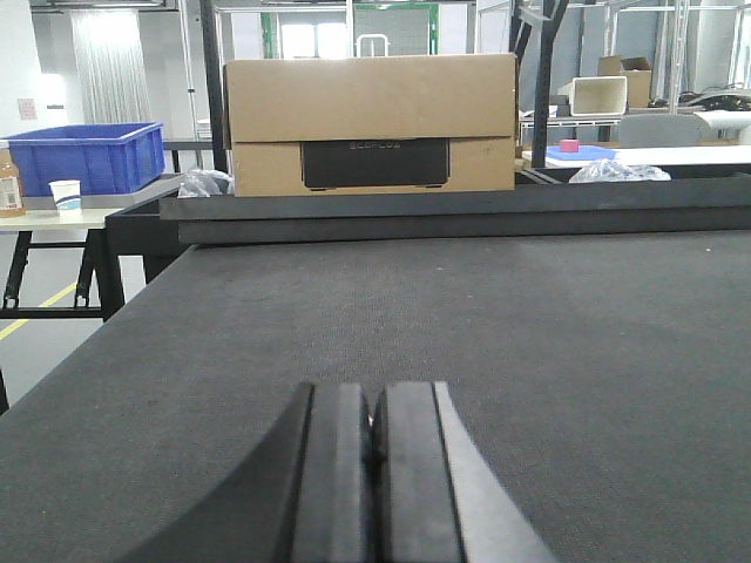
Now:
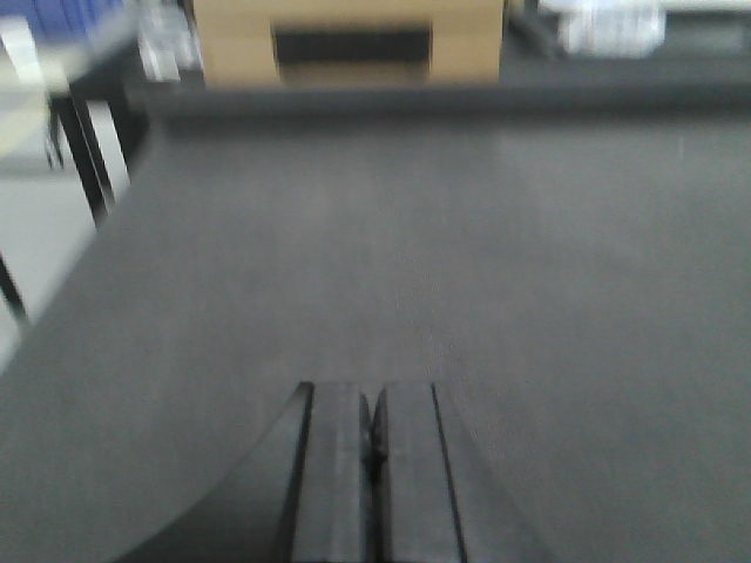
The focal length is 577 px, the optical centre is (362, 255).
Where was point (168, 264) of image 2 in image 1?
[182, 339]
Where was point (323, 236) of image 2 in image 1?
[344, 316]
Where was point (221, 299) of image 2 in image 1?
[234, 365]
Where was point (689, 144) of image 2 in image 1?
[717, 246]
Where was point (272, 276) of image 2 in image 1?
[290, 347]
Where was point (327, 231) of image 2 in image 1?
[349, 312]
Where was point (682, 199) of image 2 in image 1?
[721, 284]
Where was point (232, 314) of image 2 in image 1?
[245, 377]
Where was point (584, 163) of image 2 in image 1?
[612, 260]
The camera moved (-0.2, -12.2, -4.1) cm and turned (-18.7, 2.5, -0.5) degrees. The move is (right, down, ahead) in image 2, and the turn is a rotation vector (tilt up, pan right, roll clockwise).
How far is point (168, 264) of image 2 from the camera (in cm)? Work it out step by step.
Same point in image 1: (182, 339)
Lens distortion: small
Corrected for the turn = (182, 339) rotated by (18.7, -2.5, 0.5) degrees = (153, 147)
Disparity in y = 147 - 264 = -117 px
Pixels from centre = 147 - 255 = -108 px
Depth = (focal length * move down - pixels from centre * move ahead) / disparity = (577 * (-12.2) - (-108) * (-4.1)) / (-117) = (-7039.4 - 442.8) / (-117) = -7482.2 / (-117) = 64.0 cm
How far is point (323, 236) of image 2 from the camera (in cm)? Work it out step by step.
Same point in image 1: (344, 316)
Lens distortion: small
Corrected for the turn = (344, 316) rotated by (18.7, -2.5, 0.5) degrees = (318, 125)
Disparity in y = 125 - 236 = -111 px
Pixels from centre = 125 - 255 = -130 px
Depth = (focal length * move down - pixels from centre * move ahead) / disparity = (577 * (-12.2) - (-130) * (-4.1)) / (-111) = (-7039.4 - 533) / (-111) = -7572.4 / (-111) = 68.2 cm
